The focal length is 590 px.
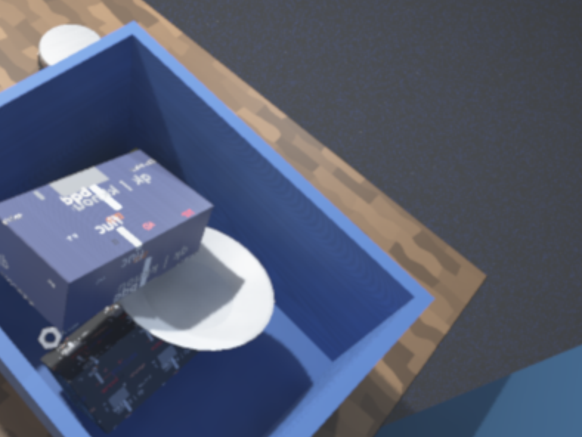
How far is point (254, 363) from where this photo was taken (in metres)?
0.679

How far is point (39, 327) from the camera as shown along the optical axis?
2.066 ft

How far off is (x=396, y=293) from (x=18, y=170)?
404mm

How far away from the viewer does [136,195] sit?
20.20 inches

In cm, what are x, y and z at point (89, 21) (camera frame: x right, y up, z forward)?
(-30.4, 29.8, 86.5)

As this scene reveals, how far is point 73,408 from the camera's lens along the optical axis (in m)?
0.600

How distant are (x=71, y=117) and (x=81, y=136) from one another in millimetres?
45

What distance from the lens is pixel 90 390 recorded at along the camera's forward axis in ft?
1.709

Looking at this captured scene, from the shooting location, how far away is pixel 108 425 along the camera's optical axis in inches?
21.00

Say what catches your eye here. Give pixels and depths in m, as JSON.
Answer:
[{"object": "plate", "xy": [206, 297], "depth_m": 0.564}, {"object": "box", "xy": [95, 236], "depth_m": 0.457}]

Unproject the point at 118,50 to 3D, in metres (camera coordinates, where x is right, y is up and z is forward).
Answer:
(-0.175, 0.171, 0.587)

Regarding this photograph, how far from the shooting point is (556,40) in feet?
7.957

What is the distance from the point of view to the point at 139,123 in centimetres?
68.8

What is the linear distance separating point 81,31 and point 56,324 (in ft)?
1.306
